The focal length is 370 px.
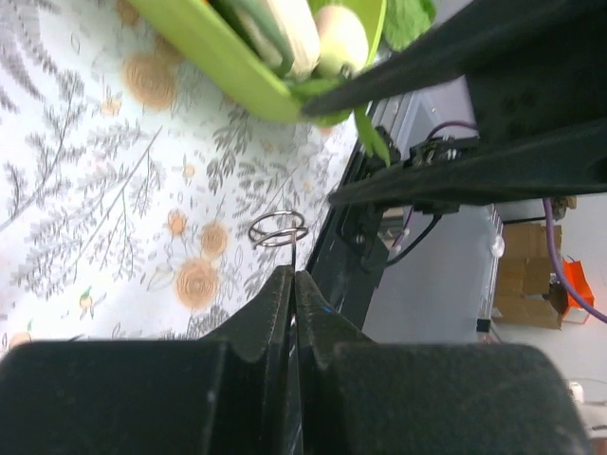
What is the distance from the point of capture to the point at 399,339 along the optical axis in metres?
0.552

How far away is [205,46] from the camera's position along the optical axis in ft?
0.947

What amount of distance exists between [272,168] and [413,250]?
1.035ft

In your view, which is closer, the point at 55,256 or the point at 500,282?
the point at 55,256

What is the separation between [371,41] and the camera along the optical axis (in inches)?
16.14

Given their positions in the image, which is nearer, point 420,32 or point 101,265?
point 101,265

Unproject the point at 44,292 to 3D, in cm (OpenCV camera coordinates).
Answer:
(-16.4, 4.0, 23.9)

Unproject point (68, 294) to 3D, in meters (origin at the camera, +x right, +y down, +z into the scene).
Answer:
(-0.153, 0.043, 0.249)

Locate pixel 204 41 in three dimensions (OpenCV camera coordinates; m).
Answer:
(-0.070, -0.144, 0.280)

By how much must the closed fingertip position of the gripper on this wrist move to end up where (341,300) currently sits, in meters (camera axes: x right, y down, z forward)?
(0.058, 0.067, 0.310)

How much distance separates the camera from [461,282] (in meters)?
0.737

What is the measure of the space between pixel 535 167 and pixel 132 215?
0.263 m

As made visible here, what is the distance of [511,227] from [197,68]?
7.752 ft

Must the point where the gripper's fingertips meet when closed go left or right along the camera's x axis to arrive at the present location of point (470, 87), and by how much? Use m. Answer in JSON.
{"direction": "right", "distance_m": 0.074}

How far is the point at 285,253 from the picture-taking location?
0.398m

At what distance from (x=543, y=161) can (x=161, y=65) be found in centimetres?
30.1

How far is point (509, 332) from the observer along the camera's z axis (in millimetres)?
2144

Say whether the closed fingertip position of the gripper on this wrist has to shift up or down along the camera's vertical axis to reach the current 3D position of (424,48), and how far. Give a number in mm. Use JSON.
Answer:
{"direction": "up", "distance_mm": 72}

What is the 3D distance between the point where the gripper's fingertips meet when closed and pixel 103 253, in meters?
0.181

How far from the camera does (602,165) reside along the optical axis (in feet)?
0.330

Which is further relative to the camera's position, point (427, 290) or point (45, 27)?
point (427, 290)

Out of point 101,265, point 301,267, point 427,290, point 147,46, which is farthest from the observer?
point 427,290

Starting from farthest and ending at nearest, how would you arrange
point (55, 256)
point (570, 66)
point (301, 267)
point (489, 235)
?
point (489, 235)
point (301, 267)
point (55, 256)
point (570, 66)

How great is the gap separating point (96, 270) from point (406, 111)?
539 mm

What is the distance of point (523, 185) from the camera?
0.109 metres

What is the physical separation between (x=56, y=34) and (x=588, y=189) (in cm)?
31.8

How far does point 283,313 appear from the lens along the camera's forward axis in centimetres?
9.6
